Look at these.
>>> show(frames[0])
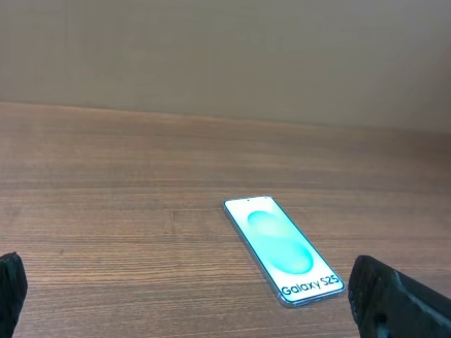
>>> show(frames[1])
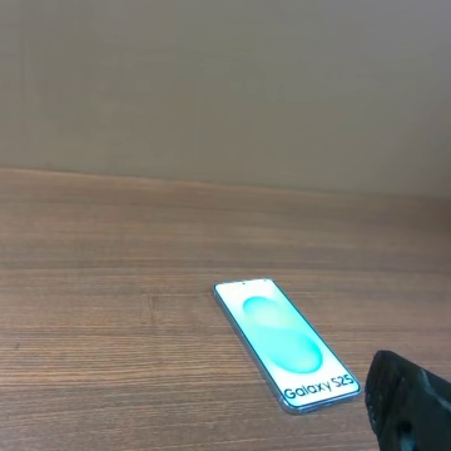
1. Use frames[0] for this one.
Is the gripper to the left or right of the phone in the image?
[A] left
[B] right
A
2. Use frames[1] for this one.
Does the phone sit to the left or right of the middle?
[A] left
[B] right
B
